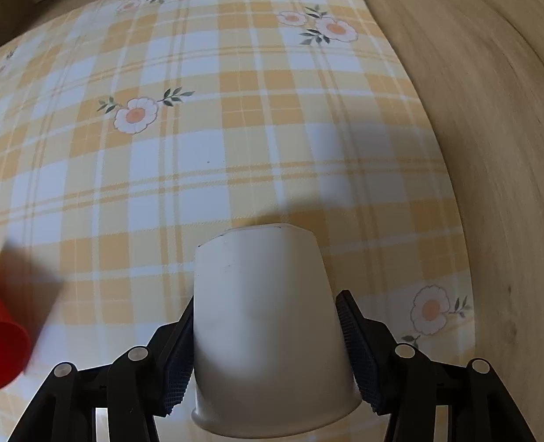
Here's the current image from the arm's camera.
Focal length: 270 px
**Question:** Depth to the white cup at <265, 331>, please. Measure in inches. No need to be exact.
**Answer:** 3 in

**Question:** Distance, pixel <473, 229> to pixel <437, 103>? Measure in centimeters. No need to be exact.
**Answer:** 9 cm

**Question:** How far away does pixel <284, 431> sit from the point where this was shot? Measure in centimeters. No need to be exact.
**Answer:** 6 cm

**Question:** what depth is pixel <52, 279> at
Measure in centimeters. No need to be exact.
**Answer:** 12 cm

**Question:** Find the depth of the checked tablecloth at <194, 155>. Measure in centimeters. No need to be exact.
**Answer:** 14 cm

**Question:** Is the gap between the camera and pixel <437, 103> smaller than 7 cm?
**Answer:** no

